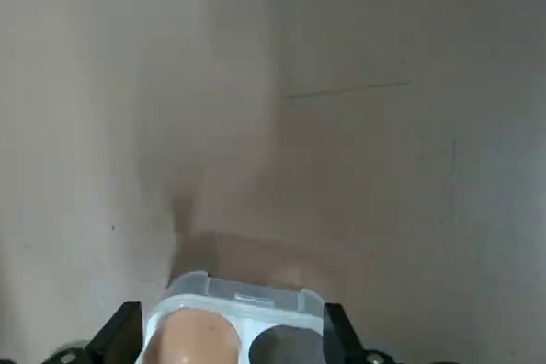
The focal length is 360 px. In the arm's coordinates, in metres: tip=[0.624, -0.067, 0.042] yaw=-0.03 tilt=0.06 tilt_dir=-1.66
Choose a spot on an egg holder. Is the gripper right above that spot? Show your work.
Egg holder: at (242, 292)
Going straight down, the gripper lands at: (237, 295)
Gap right in the image ~ 0.001 m
Gap up in the image ~ -0.005 m
Image right, in the arm's axes = (cos(yaw), sin(yaw)) = (cos(-0.03), sin(-0.03)) = (1.000, -0.030)
Image up, in the arm's axes = (-sin(yaw), cos(yaw)) = (0.030, 1.000)
Move = gap right * image right + gap up * image up = 0.001 * (1.000, -0.030) + (-0.005) * (0.030, 1.000) = (0.001, -0.005) m
New position = tip + move = (0.624, -0.067) + (0.001, -0.005) = (0.625, -0.072) m
Distance to move = sqrt(0.001**2 + (-0.005)**2) = 0.005 m
Lined up (within 0.02 m)? 0.005 < 0.02, so yes
